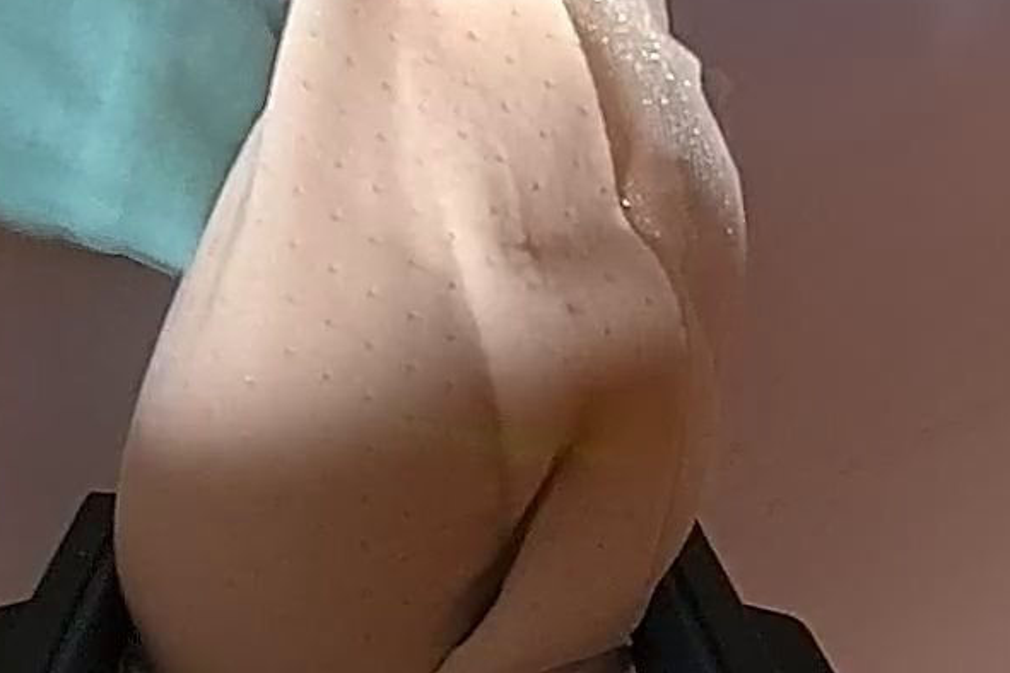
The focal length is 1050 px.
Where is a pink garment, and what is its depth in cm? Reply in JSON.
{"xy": [421, 431], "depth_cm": 8.5}
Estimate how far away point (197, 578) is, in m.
0.090
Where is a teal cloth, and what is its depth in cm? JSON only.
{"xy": [50, 76], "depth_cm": 13.8}
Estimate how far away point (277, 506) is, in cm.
8.7
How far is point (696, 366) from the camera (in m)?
0.088
